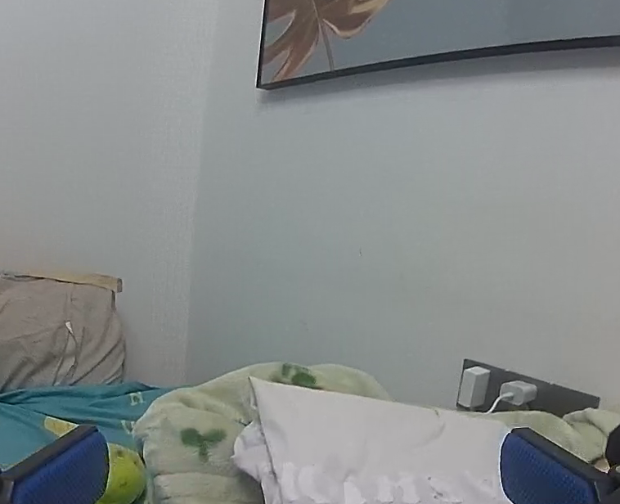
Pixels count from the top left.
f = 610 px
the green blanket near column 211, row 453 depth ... 57.3 centimetres
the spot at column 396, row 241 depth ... 113.9 centimetres
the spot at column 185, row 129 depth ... 169.1 centimetres
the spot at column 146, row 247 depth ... 165.0 centimetres
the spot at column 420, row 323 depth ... 108.2 centimetres
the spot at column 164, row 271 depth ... 169.0 centimetres
